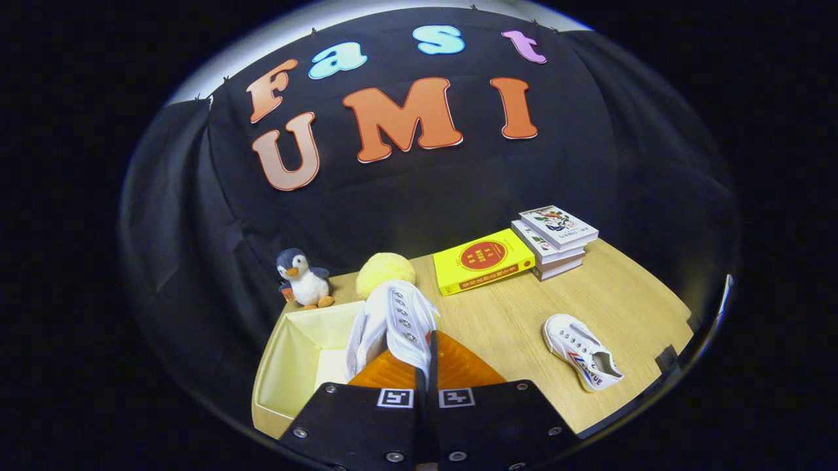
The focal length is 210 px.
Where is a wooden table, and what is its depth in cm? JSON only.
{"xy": [497, 320], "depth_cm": 43.4}
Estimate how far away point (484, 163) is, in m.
0.69
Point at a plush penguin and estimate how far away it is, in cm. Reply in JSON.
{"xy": [303, 278], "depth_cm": 57.4}
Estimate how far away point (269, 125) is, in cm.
54.6
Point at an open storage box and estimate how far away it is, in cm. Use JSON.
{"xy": [288, 366], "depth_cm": 28.5}
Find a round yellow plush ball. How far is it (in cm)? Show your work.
Pixel: (384, 270)
Endpoints: (356, 281), (411, 264)
Size in the image = sqrt((411 - 356)^2 + (281 - 264)^2) = 58 px
True size ≈ 15.1 cm
Distance = focal length * true size / size in the image = 210 * 15.1 / 58 = 54.7 cm
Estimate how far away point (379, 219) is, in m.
0.78
